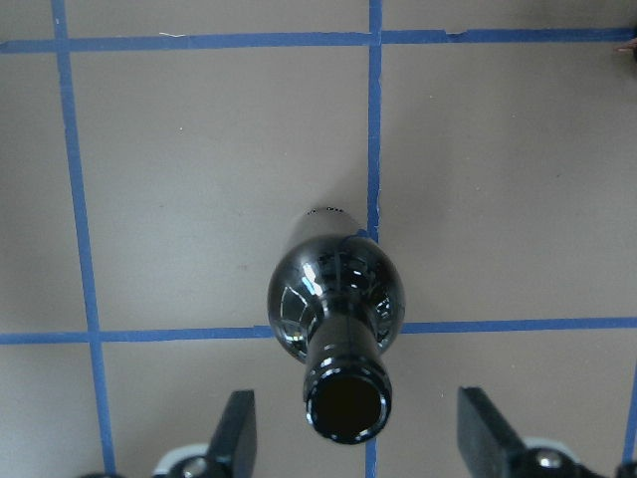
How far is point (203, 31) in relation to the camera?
13.84 inches

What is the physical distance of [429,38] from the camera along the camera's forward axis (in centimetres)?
35.6

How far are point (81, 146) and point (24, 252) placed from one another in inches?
4.06

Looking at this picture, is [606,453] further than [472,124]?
Yes

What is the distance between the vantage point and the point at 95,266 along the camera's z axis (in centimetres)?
38.6

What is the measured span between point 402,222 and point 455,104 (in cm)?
10.3

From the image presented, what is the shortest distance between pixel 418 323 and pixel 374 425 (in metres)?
0.267

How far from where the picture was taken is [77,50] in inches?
13.87

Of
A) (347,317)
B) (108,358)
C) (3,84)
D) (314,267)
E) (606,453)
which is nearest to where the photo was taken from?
(347,317)

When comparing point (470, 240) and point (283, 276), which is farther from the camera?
point (470, 240)

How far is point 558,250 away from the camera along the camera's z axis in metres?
0.392

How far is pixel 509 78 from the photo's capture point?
0.363 metres

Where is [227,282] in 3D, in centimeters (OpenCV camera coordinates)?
(-8.2, 3.9, 39.1)

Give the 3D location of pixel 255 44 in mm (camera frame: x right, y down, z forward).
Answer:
(-53, -148, 354)

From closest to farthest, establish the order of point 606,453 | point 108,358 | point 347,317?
point 347,317 → point 108,358 → point 606,453

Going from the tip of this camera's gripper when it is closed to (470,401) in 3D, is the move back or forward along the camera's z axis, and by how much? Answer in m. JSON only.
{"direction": "back", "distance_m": 0.020}

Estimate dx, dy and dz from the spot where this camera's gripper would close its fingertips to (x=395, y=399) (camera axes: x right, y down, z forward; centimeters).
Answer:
(5.4, 8.8, 25.7)

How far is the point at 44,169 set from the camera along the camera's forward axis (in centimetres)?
36.9

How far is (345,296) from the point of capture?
209mm

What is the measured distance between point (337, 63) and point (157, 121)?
0.149m

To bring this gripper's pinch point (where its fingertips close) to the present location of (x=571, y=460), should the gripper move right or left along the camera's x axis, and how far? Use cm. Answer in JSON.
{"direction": "right", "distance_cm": 4.8}

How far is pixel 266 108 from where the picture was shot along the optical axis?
364 millimetres

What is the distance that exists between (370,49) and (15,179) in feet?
0.994

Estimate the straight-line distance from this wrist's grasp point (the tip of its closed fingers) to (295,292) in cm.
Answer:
7.3

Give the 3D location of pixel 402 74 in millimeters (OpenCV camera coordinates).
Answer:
(61, -127, 361)

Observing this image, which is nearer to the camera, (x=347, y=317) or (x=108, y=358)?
(x=347, y=317)

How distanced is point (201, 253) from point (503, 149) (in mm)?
263
